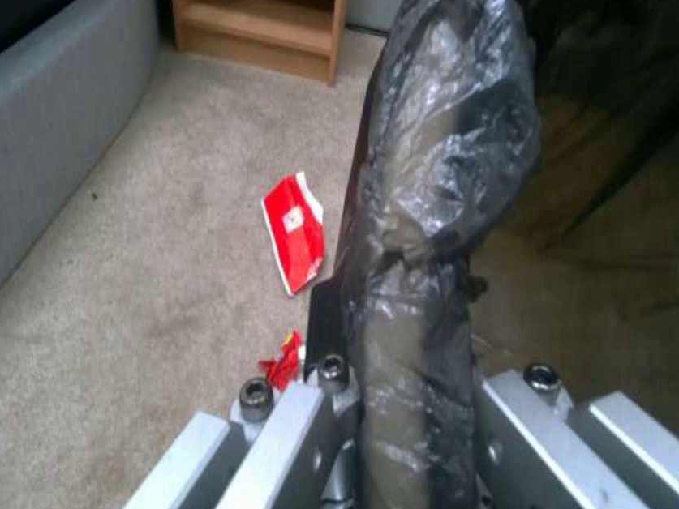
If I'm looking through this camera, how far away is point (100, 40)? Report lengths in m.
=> Close to 0.625 metres.
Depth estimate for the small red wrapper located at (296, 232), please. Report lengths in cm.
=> Its depth is about 60.9 centimetres.
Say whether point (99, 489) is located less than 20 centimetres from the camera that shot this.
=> No.
